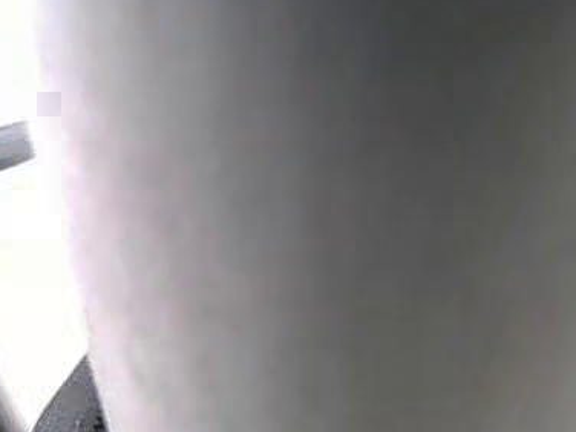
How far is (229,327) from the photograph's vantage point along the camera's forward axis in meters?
0.049

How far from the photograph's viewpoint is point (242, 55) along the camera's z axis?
40 mm

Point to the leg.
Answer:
(379, 215)

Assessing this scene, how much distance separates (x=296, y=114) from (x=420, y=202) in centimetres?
1.0

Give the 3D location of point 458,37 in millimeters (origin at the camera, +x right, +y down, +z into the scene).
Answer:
(10, -11, 38)

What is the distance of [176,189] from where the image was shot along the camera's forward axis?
46 mm

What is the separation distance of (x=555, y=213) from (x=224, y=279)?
0.024 metres

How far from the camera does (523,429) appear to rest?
0.054 meters

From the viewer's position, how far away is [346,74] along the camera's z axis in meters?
0.040

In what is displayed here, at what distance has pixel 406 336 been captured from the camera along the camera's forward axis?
0.047 meters

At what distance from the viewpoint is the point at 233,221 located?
45 mm

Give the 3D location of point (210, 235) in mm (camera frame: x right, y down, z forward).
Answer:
(-6, 1, 46)

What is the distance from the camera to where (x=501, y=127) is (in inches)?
1.60
